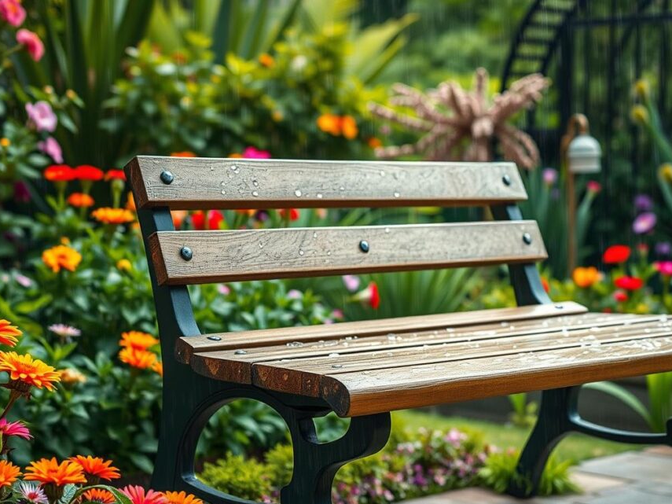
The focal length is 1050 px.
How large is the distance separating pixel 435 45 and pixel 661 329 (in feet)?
44.3

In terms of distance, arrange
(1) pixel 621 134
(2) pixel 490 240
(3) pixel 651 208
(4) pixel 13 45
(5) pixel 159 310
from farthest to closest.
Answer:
(1) pixel 621 134, (3) pixel 651 208, (4) pixel 13 45, (2) pixel 490 240, (5) pixel 159 310

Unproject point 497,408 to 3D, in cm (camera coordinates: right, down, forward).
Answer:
(71, 69, 461)

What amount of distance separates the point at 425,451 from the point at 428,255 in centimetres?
78

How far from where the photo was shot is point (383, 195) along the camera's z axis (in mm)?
2822

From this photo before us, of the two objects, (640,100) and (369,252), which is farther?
(640,100)

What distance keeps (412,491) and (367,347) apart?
1.04 meters

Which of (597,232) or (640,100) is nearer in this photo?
(640,100)

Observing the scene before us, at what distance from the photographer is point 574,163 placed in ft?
16.2

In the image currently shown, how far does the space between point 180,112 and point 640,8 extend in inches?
105

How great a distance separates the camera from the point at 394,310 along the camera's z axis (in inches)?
172

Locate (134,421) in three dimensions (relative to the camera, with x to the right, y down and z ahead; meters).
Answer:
(-0.57, 0.47, 2.94)

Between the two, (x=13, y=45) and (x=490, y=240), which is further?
(x=13, y=45)

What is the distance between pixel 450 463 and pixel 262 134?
7.73ft

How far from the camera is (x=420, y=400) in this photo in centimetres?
181

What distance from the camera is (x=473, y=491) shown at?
3191mm

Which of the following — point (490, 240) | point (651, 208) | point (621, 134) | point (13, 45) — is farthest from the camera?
point (621, 134)

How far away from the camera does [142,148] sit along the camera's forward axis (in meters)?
4.73

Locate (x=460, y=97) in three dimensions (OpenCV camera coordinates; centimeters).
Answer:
(62, -76, 519)

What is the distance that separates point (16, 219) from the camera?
3.51 m

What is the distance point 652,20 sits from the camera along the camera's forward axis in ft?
18.9

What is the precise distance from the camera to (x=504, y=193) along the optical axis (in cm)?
311

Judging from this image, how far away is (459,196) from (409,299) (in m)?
1.40
